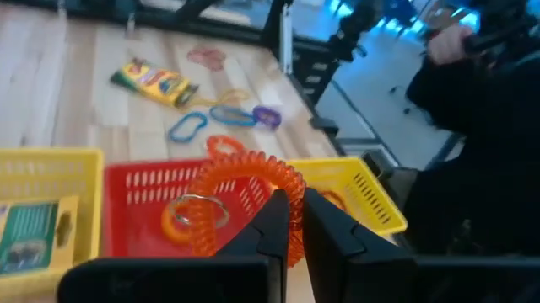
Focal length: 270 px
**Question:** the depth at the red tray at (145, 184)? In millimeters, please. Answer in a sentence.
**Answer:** The camera sees the red tray at (145, 184) at a depth of 272 millimeters.

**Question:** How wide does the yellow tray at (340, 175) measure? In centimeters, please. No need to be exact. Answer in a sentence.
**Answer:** The real width of the yellow tray at (340, 175) is roughly 6 centimeters.

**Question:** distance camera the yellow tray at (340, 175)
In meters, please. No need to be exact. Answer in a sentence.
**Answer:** The distance between the lens and the yellow tray at (340, 175) is 0.39 meters.

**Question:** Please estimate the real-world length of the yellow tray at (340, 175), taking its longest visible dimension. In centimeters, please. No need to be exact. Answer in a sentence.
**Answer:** At its longest, the yellow tray at (340, 175) measures roughly 13 centimeters.

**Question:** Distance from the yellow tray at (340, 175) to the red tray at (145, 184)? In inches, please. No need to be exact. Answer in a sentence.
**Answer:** The yellow tray at (340, 175) lies at a distance from the red tray at (145, 184) of about 10 inches.

